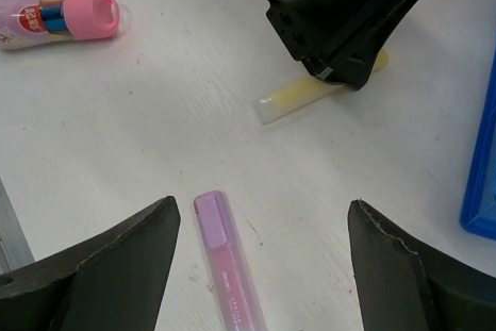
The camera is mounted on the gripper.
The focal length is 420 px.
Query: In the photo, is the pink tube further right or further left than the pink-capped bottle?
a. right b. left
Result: a. right
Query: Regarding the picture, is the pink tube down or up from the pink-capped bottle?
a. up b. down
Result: b. down
